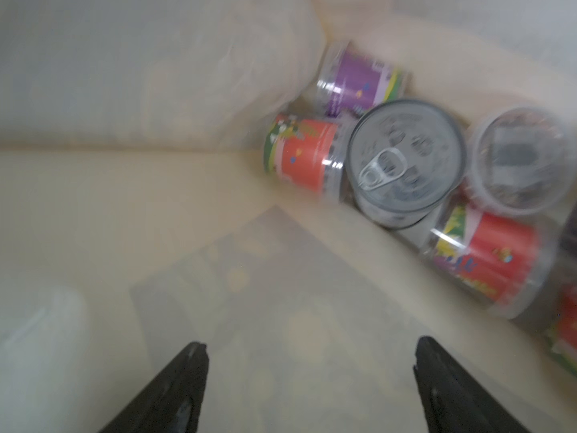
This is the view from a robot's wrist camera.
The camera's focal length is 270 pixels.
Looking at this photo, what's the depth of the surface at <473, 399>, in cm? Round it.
I'd estimate 6 cm.
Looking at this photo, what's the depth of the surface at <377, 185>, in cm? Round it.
I'd estimate 19 cm.
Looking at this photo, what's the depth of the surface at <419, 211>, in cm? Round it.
I'd estimate 18 cm.
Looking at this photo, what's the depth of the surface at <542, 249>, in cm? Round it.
I'd estimate 17 cm.
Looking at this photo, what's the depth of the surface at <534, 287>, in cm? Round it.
I'd estimate 17 cm.
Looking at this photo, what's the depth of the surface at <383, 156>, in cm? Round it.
I'd estimate 19 cm.
